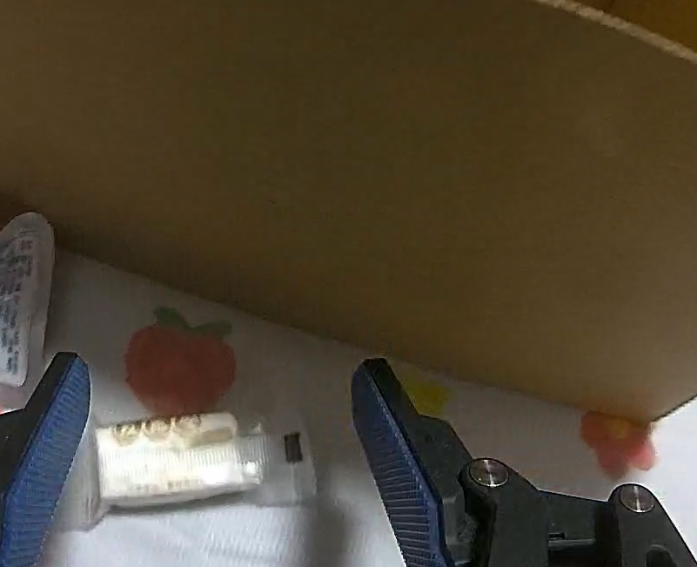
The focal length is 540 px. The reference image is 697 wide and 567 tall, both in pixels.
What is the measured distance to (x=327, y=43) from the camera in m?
0.08

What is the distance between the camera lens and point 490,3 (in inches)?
2.54

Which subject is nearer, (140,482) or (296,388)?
(140,482)

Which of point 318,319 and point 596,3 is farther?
point 596,3

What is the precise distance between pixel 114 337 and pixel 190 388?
0.102ft

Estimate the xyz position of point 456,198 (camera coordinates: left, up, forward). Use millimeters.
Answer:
(-21, 16, 100)

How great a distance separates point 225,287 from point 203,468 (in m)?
0.06

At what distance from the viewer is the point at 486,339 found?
14.4 cm

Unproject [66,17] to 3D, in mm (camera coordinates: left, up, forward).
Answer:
(51, 50, 81)

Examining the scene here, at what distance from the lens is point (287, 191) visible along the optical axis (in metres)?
0.11

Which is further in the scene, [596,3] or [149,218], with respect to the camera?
[596,3]

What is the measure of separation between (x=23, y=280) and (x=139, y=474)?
0.07 meters

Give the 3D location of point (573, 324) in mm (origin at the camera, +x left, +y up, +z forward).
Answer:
(-57, -11, 126)

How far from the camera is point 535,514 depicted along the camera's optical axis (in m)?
0.08

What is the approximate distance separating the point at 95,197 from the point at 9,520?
9.7cm

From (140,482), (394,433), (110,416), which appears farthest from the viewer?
(110,416)

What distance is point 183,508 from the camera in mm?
136

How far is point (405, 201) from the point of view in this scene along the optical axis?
4.12 inches

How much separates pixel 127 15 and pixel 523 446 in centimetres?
15.8

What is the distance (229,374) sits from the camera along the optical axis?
16.0 centimetres

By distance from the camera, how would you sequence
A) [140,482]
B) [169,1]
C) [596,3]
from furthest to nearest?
1. [596,3]
2. [140,482]
3. [169,1]

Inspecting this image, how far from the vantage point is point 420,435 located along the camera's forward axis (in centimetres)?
9.7
